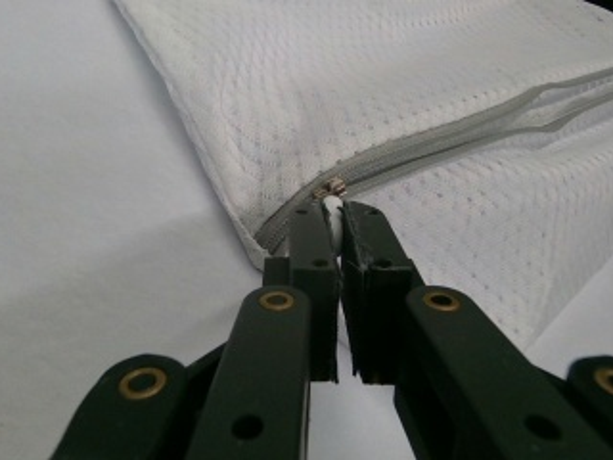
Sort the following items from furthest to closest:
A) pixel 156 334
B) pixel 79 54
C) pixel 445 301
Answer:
pixel 79 54, pixel 156 334, pixel 445 301

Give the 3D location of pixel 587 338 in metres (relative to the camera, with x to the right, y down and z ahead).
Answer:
(0.129, 0.050, 0.196)

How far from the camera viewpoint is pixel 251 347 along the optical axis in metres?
0.061

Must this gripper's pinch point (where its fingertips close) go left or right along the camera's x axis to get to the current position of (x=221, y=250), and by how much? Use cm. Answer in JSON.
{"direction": "left", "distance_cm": 3.2}

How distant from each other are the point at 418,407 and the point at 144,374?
0.146 ft

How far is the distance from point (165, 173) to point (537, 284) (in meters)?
0.145

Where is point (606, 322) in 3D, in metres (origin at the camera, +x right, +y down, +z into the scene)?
(0.146, 0.045, 0.207)

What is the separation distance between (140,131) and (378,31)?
0.146m

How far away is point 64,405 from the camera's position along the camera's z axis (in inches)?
3.61

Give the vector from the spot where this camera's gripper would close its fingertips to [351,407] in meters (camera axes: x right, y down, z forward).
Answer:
(0.007, 0.046, 0.011)

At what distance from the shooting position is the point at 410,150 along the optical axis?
0.525ft

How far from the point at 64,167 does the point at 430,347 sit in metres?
0.109

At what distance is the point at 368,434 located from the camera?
0.124 meters

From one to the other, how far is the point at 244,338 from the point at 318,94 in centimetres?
13.0

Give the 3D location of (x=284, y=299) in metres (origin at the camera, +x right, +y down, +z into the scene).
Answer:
(-0.004, 0.013, 0.075)

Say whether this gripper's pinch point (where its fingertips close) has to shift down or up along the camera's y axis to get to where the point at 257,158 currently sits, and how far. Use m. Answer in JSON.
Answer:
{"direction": "up", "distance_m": 0.030}

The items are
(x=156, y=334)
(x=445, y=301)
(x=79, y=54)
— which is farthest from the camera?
(x=79, y=54)

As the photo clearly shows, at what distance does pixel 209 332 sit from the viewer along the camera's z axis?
0.375ft

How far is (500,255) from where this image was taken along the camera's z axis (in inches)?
6.34

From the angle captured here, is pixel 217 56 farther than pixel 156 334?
Yes

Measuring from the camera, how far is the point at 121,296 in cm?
10.8

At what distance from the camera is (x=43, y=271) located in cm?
10.2

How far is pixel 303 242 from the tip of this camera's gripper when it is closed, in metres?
0.024

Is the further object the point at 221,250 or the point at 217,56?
the point at 217,56

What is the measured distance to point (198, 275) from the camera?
12.0 centimetres

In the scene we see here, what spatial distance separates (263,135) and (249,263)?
5.1 cm

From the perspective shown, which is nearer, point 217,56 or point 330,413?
point 330,413
